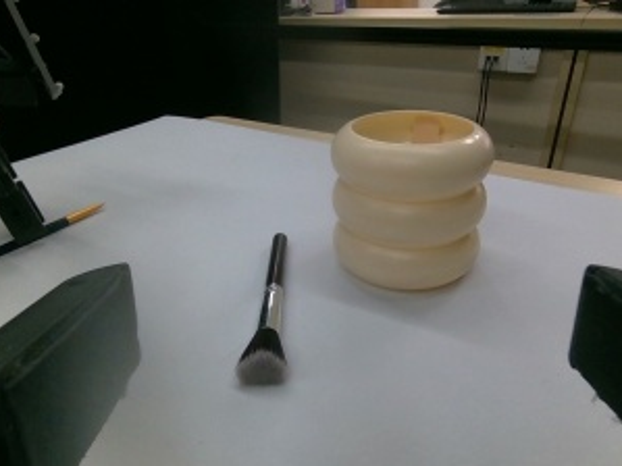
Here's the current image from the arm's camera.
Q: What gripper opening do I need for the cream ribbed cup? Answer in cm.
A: 9.6
